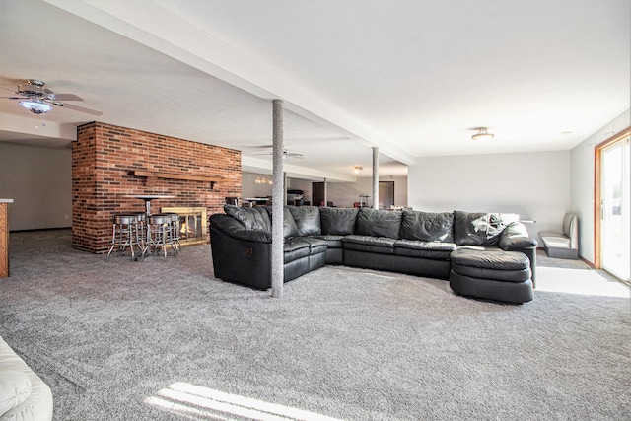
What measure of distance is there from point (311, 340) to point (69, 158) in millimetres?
10441

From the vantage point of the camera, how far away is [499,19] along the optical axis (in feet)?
7.30

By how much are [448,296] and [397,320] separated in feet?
3.38

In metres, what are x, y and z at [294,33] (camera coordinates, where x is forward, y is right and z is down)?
(2.47, -0.17, -1.45)

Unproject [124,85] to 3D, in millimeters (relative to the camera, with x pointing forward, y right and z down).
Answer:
(3604, -2275, -1493)

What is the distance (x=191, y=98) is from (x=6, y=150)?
25.3 ft

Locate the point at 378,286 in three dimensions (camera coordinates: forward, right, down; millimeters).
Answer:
(3781, 783, 950)

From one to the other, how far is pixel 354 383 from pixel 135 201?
228 inches

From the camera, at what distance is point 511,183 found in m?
8.09

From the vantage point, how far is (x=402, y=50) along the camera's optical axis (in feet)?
8.96

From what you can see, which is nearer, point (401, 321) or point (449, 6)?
point (449, 6)

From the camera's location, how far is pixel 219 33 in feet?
8.27

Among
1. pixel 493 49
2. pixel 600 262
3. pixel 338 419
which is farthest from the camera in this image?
pixel 600 262

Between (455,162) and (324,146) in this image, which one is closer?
(324,146)

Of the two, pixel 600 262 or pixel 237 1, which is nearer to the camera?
pixel 237 1

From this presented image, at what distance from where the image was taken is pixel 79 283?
3664 mm

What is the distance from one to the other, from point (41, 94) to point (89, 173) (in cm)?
239

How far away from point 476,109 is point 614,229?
3009mm

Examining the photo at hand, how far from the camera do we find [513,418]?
1.52 metres

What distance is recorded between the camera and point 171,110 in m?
4.61

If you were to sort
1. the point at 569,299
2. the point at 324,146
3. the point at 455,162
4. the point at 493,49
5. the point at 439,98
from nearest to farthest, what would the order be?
the point at 493,49
the point at 569,299
the point at 439,98
the point at 324,146
the point at 455,162

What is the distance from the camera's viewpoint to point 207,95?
154 inches

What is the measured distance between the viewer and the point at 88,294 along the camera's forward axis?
3.29 metres
